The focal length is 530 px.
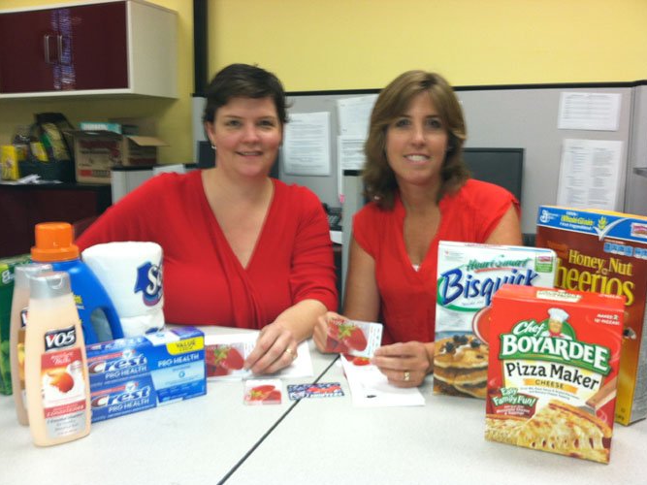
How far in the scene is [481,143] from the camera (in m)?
2.40

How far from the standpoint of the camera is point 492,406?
0.83 m

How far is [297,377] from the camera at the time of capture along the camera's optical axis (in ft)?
3.50

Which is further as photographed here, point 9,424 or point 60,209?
point 60,209

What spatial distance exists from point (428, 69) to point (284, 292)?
1.80 metres

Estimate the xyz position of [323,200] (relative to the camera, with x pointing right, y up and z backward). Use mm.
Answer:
(0, 220, -2789)

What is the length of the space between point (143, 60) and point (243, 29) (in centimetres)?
61

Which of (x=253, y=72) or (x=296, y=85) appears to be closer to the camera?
(x=253, y=72)

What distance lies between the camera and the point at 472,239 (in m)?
1.44

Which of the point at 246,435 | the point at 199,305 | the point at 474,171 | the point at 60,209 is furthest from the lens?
the point at 60,209

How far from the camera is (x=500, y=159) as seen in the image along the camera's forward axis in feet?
7.38

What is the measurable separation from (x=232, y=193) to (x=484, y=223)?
28.2 inches

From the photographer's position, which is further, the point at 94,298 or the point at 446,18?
the point at 446,18

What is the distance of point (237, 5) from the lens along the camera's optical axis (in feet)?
10.3

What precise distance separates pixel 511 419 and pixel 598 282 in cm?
27

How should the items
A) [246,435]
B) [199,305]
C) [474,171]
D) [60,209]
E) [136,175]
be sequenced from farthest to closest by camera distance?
[60,209] > [136,175] > [474,171] > [199,305] > [246,435]

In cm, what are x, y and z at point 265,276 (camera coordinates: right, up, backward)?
(-16, -10, -148)

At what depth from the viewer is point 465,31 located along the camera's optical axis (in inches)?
106

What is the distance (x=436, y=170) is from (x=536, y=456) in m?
0.90

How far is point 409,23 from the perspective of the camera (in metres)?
2.80

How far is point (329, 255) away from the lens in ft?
5.08

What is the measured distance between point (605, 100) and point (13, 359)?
7.50ft

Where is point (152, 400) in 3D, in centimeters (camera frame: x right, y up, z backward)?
(-30, -27, -93)
